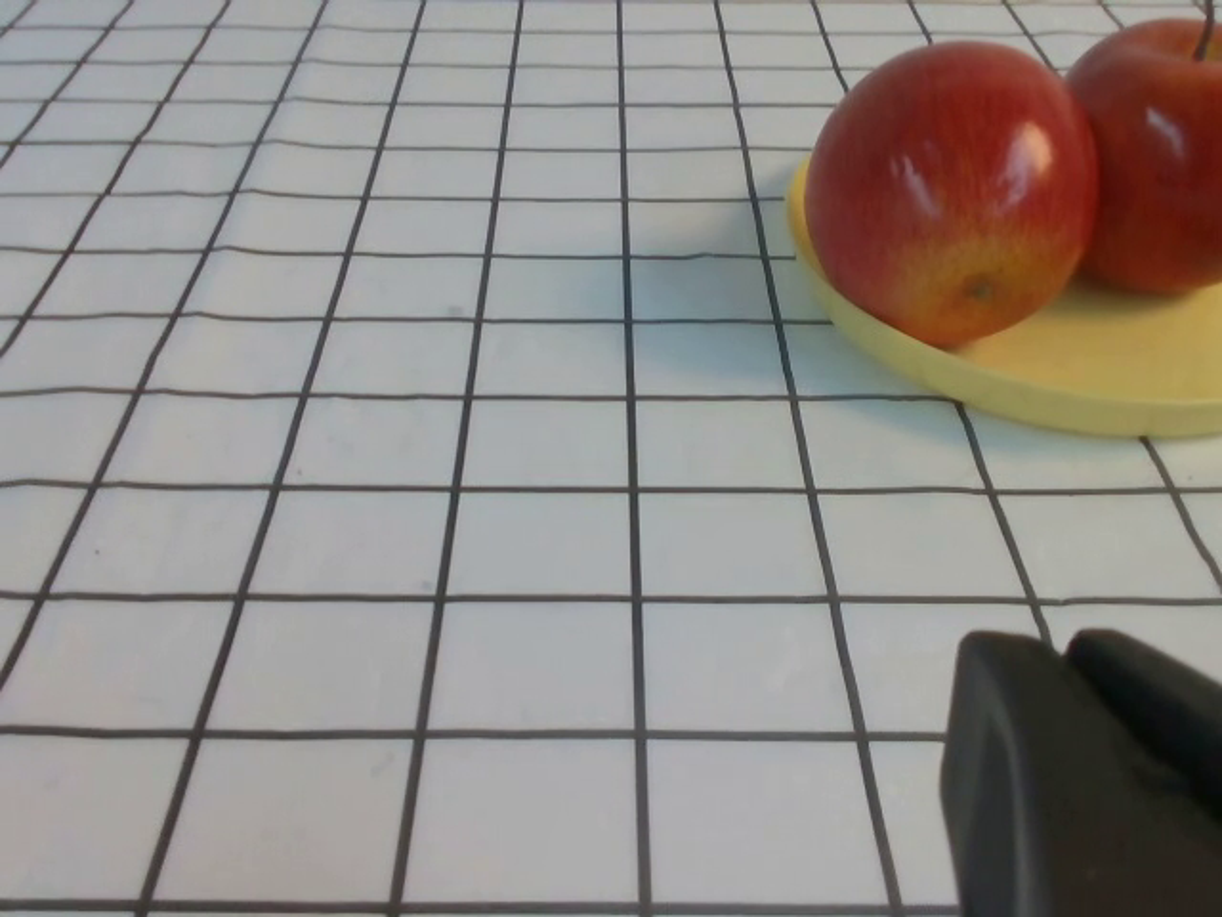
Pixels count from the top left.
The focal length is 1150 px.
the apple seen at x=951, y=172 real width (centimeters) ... 7.9
